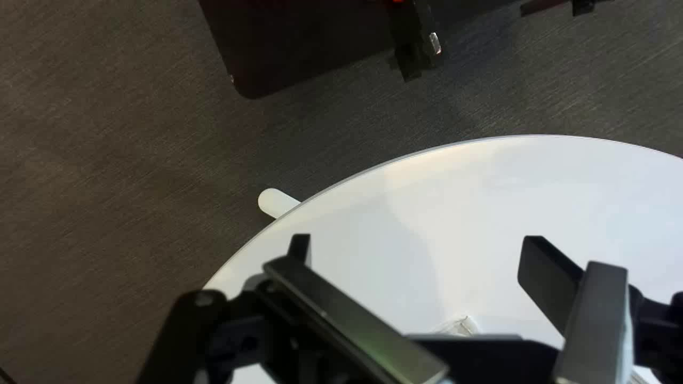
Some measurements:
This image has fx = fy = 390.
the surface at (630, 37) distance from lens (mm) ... 1137
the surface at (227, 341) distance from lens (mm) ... 102
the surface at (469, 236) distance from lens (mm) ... 427
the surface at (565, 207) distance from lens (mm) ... 423
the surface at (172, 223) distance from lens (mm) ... 1220
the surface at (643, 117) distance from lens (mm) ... 1208
